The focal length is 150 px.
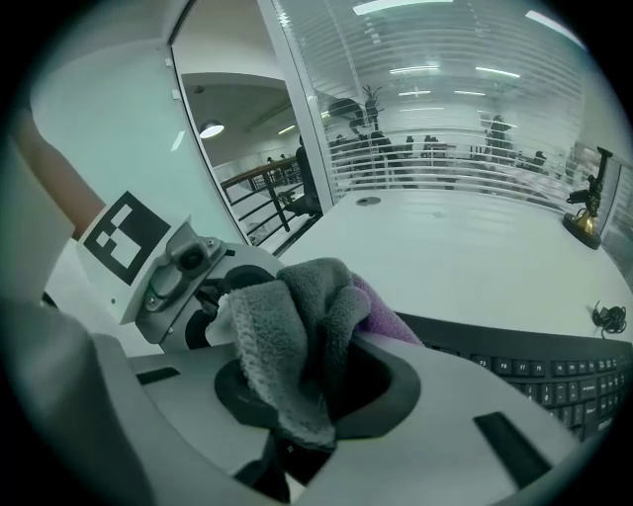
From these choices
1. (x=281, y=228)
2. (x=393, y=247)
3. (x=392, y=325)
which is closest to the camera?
(x=392, y=325)

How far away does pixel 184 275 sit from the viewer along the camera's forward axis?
0.091m

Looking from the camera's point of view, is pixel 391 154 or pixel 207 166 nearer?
pixel 391 154

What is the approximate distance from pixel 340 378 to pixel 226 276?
11.9cm

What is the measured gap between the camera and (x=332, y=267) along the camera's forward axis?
10.1 centimetres

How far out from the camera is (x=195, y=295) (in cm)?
10.1

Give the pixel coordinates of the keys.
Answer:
(561, 371)

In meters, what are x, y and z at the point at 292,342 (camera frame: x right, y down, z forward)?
(-0.013, 0.043, 0.067)

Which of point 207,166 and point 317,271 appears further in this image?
point 207,166

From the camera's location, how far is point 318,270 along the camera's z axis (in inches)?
3.82

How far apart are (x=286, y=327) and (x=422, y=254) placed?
0.648ft

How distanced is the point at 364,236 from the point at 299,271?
184 millimetres

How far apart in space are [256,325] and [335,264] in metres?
0.062

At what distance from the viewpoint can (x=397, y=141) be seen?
33.2 cm

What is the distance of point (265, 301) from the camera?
0.071 metres

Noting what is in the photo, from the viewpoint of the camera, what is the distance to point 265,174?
5.211 ft

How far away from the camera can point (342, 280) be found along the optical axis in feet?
0.328

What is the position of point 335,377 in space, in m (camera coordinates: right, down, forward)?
(0.010, 0.073, 0.074)
